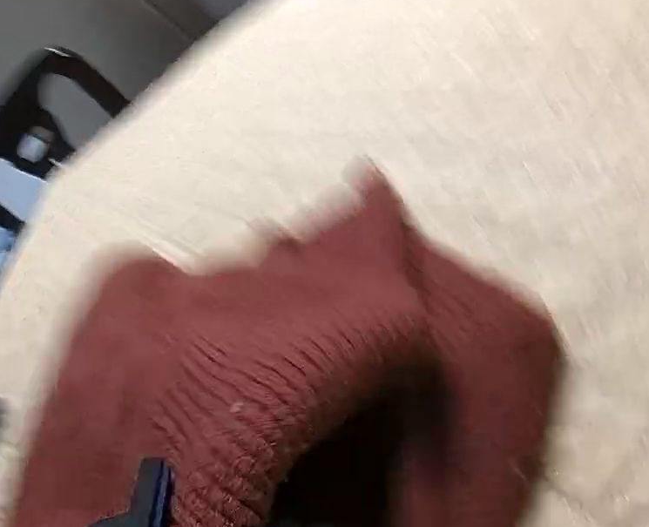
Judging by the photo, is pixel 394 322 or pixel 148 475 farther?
pixel 394 322

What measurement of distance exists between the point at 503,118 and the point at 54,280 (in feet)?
1.543

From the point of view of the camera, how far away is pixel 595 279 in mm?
153

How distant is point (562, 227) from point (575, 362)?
51 millimetres

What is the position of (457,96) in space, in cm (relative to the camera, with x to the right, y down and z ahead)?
(6.9, -8.4, 25.5)

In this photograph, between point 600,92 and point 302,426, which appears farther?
point 600,92

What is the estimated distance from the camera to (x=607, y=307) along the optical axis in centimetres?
14.5

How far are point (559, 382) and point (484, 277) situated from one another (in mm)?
43

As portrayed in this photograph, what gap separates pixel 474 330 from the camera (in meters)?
0.150

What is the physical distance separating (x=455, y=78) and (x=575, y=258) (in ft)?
0.454

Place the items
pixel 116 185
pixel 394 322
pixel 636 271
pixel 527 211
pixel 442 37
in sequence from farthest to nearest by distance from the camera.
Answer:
1. pixel 116 185
2. pixel 442 37
3. pixel 527 211
4. pixel 636 271
5. pixel 394 322

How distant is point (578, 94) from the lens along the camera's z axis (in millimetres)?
203

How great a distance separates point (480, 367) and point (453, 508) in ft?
0.130

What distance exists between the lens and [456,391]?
138mm

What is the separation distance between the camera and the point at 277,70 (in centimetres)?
43.9

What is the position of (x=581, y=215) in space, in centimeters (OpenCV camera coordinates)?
(8.9, -1.9, 17.0)

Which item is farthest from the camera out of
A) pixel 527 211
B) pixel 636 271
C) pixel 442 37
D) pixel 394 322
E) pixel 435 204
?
pixel 442 37

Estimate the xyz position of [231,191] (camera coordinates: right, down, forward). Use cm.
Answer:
(-6.1, -4.9, 35.3)

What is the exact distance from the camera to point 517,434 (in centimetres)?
13.0

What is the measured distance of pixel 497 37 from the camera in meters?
0.263

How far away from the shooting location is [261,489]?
0.304ft

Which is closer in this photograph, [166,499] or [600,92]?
[166,499]

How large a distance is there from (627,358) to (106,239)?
1.471 ft
